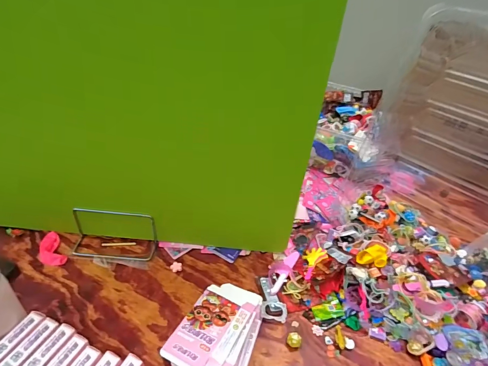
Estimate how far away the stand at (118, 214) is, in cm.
59.9
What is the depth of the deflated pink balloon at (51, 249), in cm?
60.2
